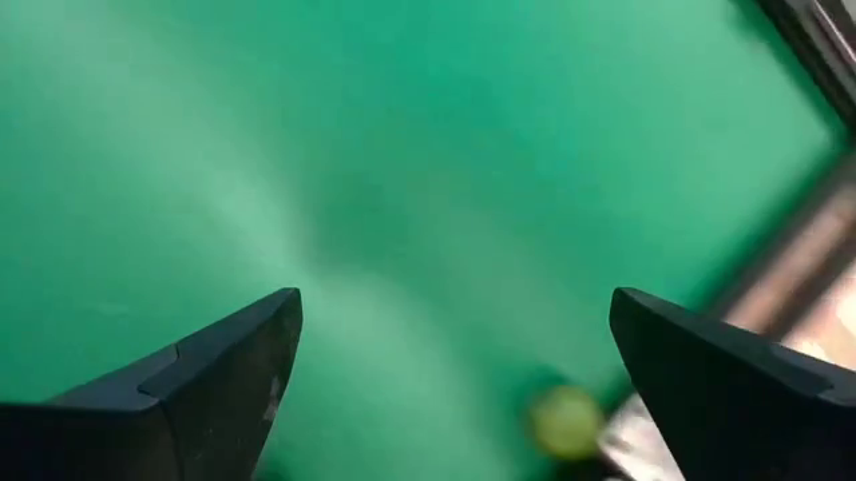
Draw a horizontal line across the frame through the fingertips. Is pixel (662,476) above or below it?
Below
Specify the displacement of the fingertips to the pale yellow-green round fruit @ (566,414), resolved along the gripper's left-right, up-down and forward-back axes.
Right: 3.5in, down: 6.7in, forward: 6.0in
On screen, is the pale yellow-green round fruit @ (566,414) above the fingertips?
No
